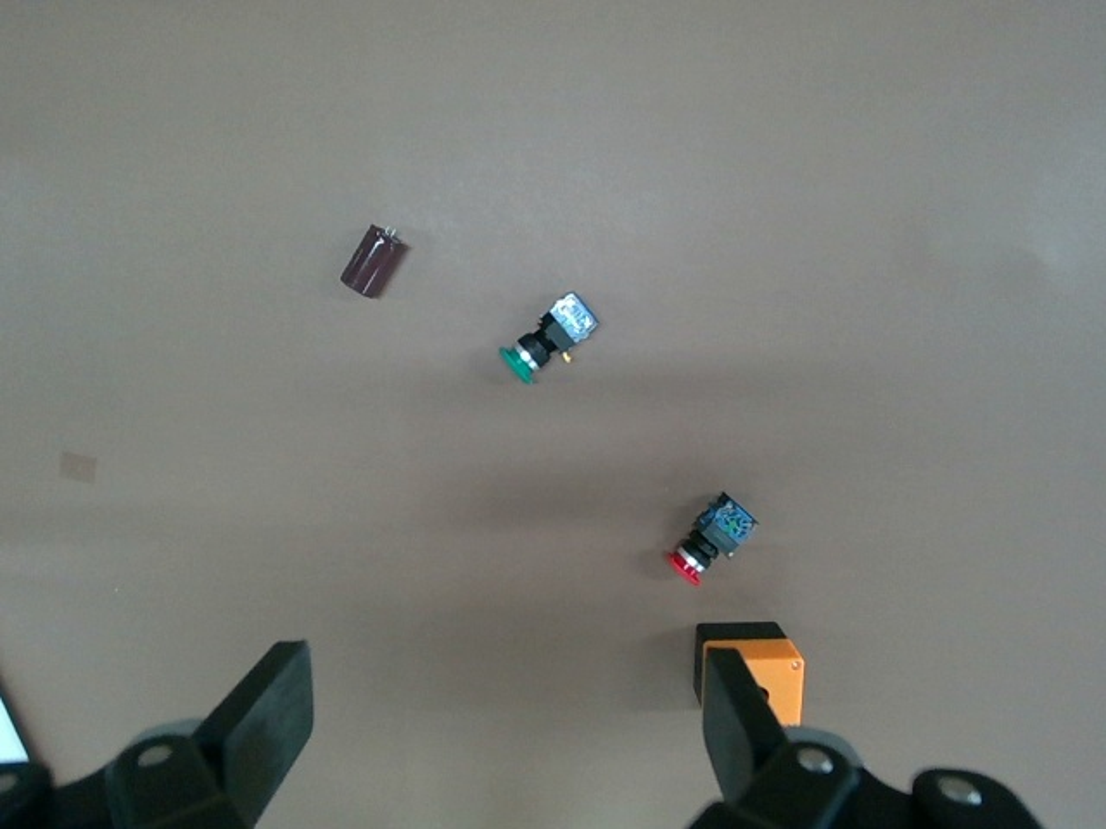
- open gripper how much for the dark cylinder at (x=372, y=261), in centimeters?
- roughly 3.5 cm
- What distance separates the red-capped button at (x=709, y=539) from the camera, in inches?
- Its depth is about 22.3 in.
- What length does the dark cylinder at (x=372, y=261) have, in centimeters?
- I'd guess 5.5 cm.
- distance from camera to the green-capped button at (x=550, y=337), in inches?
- Its depth is about 20.9 in.
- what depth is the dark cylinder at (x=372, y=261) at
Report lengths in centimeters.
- I'd estimate 52.0 cm.
